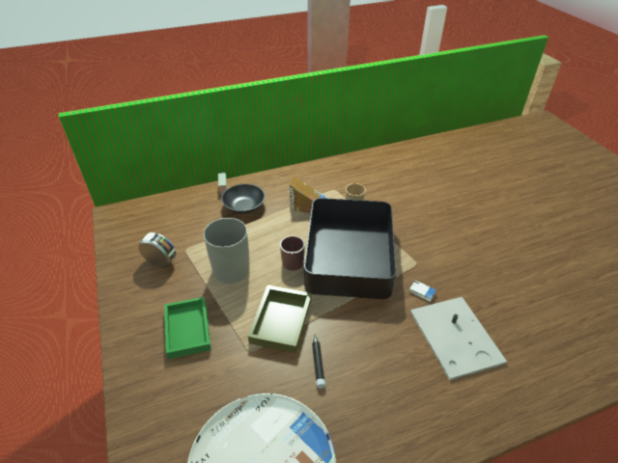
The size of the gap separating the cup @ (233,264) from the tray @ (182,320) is 2.5 inches.
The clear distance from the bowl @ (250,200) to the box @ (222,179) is 0.5 inches.
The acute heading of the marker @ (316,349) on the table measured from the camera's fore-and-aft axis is 5 degrees.
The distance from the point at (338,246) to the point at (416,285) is 8.7 inches.
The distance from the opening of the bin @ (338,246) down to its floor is 2.7 inches.
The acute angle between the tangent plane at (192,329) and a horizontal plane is 0 degrees.
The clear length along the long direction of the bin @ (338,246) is 10.3 inches.
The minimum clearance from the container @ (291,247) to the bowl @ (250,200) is 6.8 inches.
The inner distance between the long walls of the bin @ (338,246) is 7.8 inches.
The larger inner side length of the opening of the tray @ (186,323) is 4.5 inches.
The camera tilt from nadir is 47 degrees.
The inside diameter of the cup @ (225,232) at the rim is 3.7 inches.
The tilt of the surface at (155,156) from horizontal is 90 degrees.
